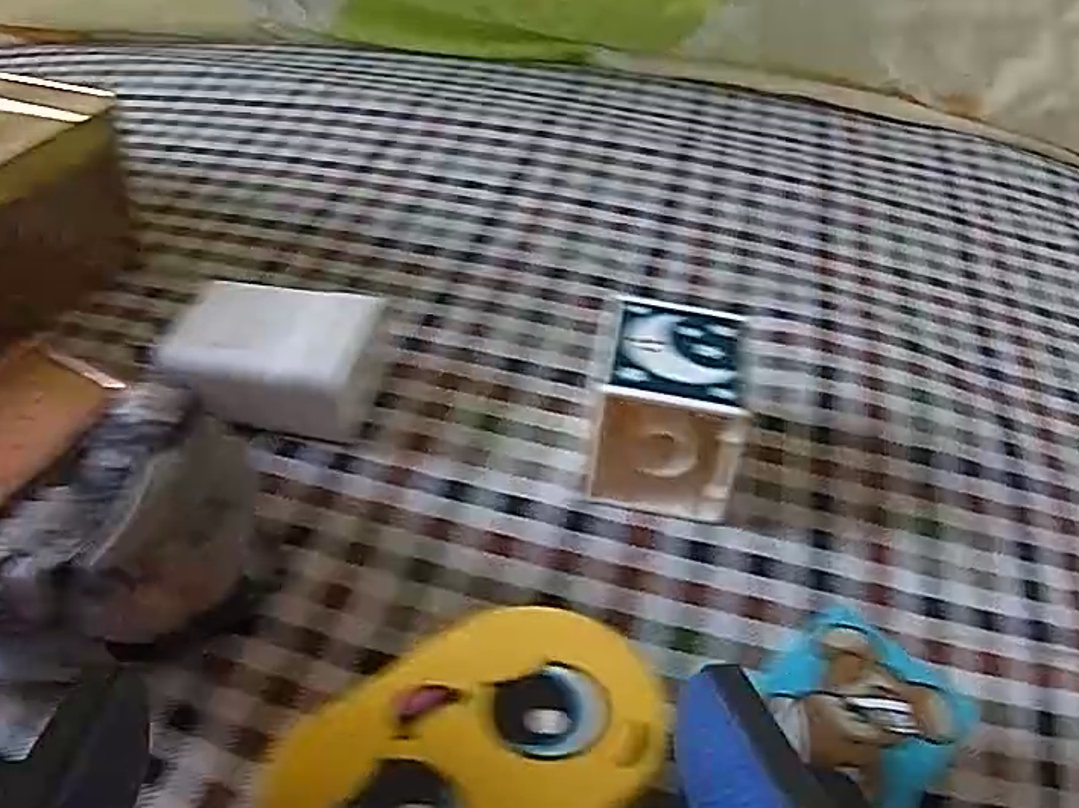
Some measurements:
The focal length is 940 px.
**Question:** Between saying the white block at pixel (274, 356) is on the photo's right and saying it is on the photo's left, which is accurate, the first or the second?
**Answer:** the second

**Question:** If this photo were printed on thin paper and viewed through the back against a light, would the small blue bear-print tile at pixel (687, 356) appear to the right or left of the white block at pixel (274, 356)?
**Answer:** left

